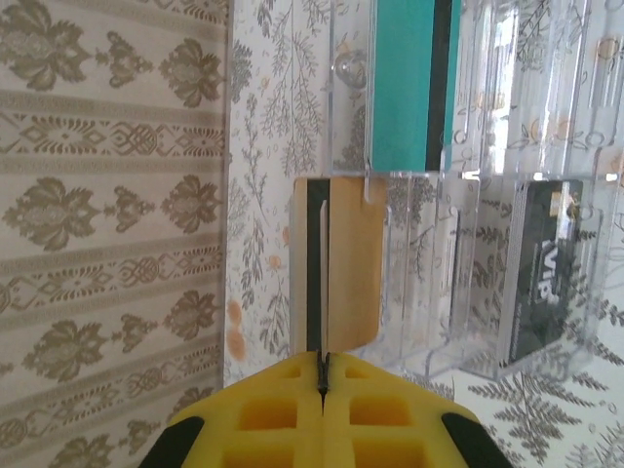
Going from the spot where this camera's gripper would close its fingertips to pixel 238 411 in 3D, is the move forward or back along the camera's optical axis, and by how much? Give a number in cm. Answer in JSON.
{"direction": "back", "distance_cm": 2.5}

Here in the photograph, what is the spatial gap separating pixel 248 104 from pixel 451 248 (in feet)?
0.81

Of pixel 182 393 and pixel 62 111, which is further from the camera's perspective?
pixel 182 393

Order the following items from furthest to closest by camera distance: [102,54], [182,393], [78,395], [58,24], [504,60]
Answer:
[182,393] → [78,395] → [102,54] → [58,24] → [504,60]

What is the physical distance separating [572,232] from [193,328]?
0.43 m

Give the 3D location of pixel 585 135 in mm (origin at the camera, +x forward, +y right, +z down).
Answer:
(189, 136, -50)

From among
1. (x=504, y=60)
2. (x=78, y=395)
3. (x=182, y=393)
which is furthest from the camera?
(x=182, y=393)

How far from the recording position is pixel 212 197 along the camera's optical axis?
1.498 ft

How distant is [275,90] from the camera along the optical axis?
34.8 centimetres

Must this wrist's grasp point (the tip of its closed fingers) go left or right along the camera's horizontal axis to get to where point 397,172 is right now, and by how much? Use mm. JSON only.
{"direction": "right", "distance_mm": 36}

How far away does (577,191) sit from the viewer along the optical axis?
0.19 m

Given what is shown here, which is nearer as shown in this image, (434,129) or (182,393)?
(434,129)

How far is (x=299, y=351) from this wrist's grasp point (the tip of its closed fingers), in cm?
9.7

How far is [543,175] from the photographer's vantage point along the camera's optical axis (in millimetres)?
204

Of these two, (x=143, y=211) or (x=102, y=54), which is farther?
(x=143, y=211)

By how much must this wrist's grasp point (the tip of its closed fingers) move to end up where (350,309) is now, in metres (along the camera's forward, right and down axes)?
(0.099, 0.016, 0.004)

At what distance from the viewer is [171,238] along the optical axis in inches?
17.00

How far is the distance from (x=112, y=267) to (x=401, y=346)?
0.30m

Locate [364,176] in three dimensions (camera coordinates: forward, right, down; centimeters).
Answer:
(18.1, 2.3, -2.7)

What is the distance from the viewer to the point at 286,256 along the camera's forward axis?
36.6 centimetres

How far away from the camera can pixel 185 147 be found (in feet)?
1.37

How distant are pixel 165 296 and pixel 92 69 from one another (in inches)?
9.73

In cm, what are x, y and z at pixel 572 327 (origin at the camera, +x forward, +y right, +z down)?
(20.3, 13.9, 5.0)

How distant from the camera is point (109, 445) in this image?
44.1 cm

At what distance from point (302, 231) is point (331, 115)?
6.38 inches

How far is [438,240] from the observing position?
252mm

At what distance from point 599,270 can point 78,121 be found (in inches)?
16.04
